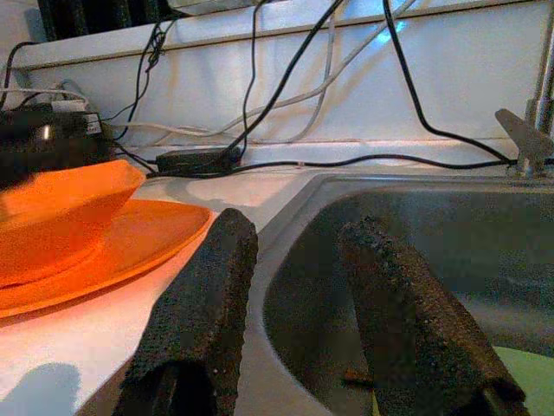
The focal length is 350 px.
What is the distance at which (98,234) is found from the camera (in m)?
0.261

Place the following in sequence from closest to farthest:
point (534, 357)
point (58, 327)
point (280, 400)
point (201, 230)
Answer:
point (280, 400) < point (58, 327) < point (201, 230) < point (534, 357)

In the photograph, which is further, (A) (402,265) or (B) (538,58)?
(B) (538,58)

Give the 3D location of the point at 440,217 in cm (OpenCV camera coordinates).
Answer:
(20.4, 1.5, 42.7)

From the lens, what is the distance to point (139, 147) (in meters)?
0.658

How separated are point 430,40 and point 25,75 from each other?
0.783 meters

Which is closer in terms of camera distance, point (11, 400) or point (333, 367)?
point (11, 400)

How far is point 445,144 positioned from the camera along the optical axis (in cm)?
47.9

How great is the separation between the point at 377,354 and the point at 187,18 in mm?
584

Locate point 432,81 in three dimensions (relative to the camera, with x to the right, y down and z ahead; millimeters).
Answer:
(212, -167, 464)

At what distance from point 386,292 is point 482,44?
0.484m

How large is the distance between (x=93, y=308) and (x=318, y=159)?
39.9cm

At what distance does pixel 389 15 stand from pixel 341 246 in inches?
15.03

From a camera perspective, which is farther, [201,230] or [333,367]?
[333,367]

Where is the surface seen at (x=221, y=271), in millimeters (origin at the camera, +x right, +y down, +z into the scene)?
(-11, 13, 70)

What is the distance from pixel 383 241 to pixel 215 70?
553 mm

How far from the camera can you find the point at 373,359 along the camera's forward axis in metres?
0.077

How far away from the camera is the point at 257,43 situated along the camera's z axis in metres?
0.525

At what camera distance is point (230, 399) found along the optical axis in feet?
0.221

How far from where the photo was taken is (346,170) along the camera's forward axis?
511mm

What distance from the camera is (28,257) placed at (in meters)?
0.221

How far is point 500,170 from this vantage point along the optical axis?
0.451 meters

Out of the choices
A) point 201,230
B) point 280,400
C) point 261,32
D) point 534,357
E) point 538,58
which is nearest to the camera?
point 280,400
